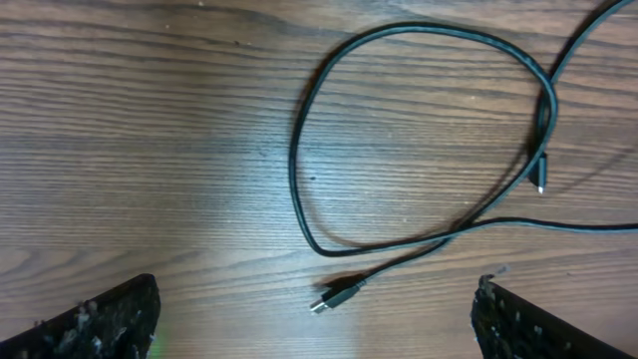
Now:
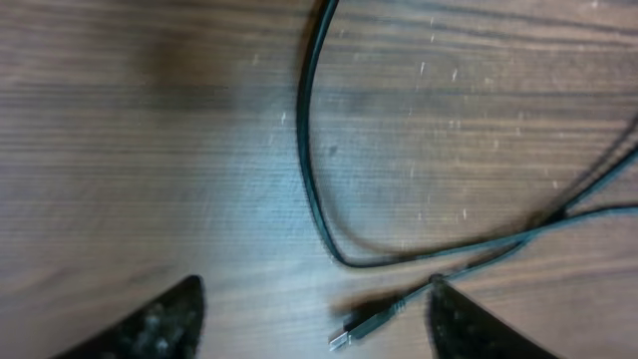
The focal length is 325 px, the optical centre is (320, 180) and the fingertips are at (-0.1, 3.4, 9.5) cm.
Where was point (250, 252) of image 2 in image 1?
[256, 244]
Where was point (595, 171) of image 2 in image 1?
[491, 194]
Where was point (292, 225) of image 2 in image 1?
[285, 226]
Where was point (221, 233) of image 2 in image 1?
[236, 231]
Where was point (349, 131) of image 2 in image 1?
[323, 167]
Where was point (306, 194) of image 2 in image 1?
[294, 206]
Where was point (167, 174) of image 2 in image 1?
[200, 192]
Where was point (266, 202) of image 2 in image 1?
[267, 211]
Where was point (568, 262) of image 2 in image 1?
[483, 254]
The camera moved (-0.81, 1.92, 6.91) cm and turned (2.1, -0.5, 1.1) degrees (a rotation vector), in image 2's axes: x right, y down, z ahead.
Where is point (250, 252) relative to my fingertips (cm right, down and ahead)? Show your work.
Match in image 1: (256, 244)
Lens distortion: small
With the camera's turn undone = (256, 244) rotated by (-2.1, 0.5, -1.1) degrees = (260, 258)
Disparity in x = 260 - 250 = 10 px
Pixels from centre = 260 - 320 = -60 px
Depth = (focal length × move right - pixels from centre × move ahead) / disparity = (325 × (-0.81) - (-60) × 6.91) / 10 = (-263.25 - (-414.6)) / 10 = 151.35 / 10 = 15.1 cm
Right of the camera = (x - centre x) × depth / focal length = (250 - 320) × 15.1 / 325 = -3.3 cm
Down from the camera = (y - centre y) × depth / focal length = (252 - 180) × 15.1 / 325 = 3.3 cm
Offset = (right, down, depth) - fingertips = (-3.3, 3.3, 15.1) - (-0.1, 3.4, 9.5) = (-3.2, -0.1, 5.6) cm
Would closing now pinch that exact spot? no
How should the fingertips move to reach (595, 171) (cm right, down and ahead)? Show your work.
Match in image 1: (491, 194)
Lens distortion: small
With the camera's turn undone = (491, 194) rotated by (-2.1, 0.5, -1.1) degrees = (495, 203)
Disparity in x = 495 - 595 = -100 px
Pixels from centre = 495 - 320 = 175 px
Depth = (focal length × move right - pixels from centre × move ahead) / disparity = (325 × (-0.81) - 175 × 6.91) / (-100) = (-263.25 - 1209.25) / (-100) = -1472.5 / (-100) = 14.7 cm
Right of the camera ≈ 12.6 cm
Down from the camera ≈ -0.4 cm
Offset = (right, down, depth) - fingertips = (12.6, -0.4, 14.7) - (-0.1, 3.4, 9.5) = (12.7, -3.8, 5.2) cm
Would closing now pinch that exact spot? no
